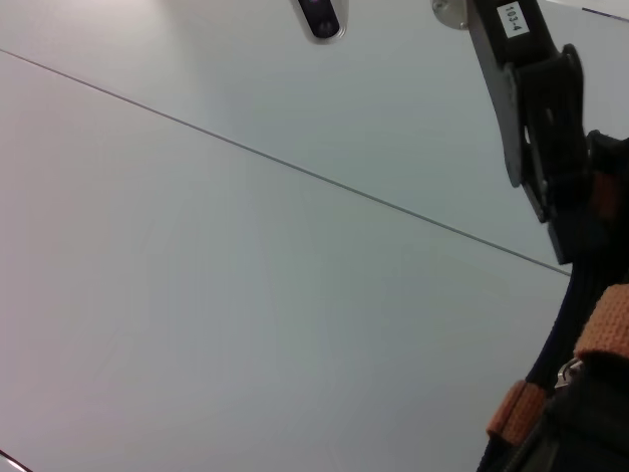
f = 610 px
Straight-line distance, the surface at column 332, row 339 to the surface at column 93, row 399: 0.206 m.
The camera depth at the surface at column 249, row 308 is 0.549 m.
The camera depth at the surface at column 330, row 464 is 0.473 m.
The surface at column 417, row 76 appears at a camera distance of 0.697 m.
From the surface at column 269, row 144 to the surface at column 249, row 308 it is 0.196 m.
In this image, the depth of the surface at column 93, row 399 is roughly 0.513 m.
For the surface at column 269, row 144 versus the surface at column 332, row 339, closer to the camera is the surface at column 332, row 339.
